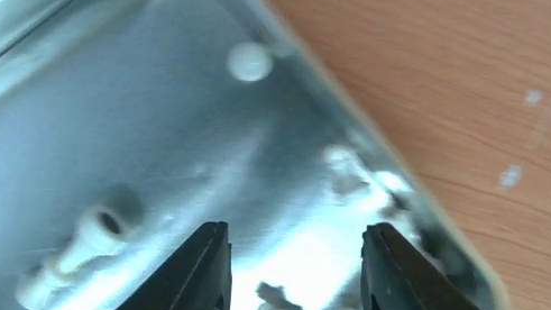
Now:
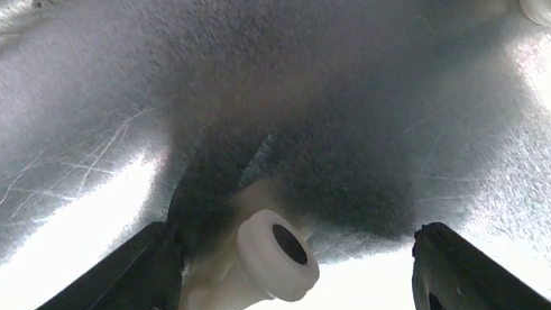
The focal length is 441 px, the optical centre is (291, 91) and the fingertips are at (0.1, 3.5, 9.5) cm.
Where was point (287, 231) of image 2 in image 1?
[107, 215]
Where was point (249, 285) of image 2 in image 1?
[82, 246]
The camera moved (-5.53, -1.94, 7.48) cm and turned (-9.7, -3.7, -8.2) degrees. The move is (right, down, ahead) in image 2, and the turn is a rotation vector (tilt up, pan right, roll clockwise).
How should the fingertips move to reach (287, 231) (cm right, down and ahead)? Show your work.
Same point in image 1: (107, 215)
Lens distortion: small
Without the rotation = (107, 215) rotated by (9.7, 3.7, 8.2) degrees = (134, 112)
Shift in x = 134 − 287 = -153 px
Pixels from centre = 134 − 291 = -157 px
Depth = (focal length × move right − pixels from centre × move ahead) / shift = (441 × (-5.53) − (-157) × 7.48) / (-153) = (-2438.73 − (-1174.36)) / (-153) = -1264.37 / (-153) = 8.3 cm
Right of the camera = (x − centre x) × depth / focal length = (287 − 291) × 8.3 / 441 = -0.1 cm
Down from the camera = (y − centre y) × depth / focal length = (231 − 91) × 8.3 / 441 = 2.6 cm
From the fingertips = (right, down, depth) − fingertips = (-0.1, 2.6, 8.3) − (0.1, 3.5, 9.5) = (-0.2, -0.9, -1.2) cm
If I closed now, would that point be between the fingertips? maybe
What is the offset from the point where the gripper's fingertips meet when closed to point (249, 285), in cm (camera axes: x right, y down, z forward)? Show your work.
Same point in image 1: (82, 246)
Lens distortion: small
Without the rotation = (82, 246) rotated by (9.7, 3.7, 8.2) degrees = (109, 136)
Shift in y = 136 − 285 = -149 px
Pixels from centre = 136 − 91 = 45 px
Depth = (focal length × move down − pixels from centre × move ahead) / shift = (441 × (-1.94) − 45 × 7.48) / (-149) = (-855.54 − 336.6) / (-149) = -1192.14 / (-149) = 8.0 cm
Right of the camera = (x − centre x) × depth / focal length = (249 − 291) × 8.0 / 441 = -0.8 cm
Down from the camera = (y − centre y) × depth / focal length = (285 − 91) × 8.0 / 441 = 3.5 cm
From the fingertips = (right, down, depth) − fingertips = (-0.8, 3.5, 8.0) − (0.1, 3.5, 9.5) = (-0.9, 0.0, -1.5) cm
If I closed now, would that point be between the fingertips? yes
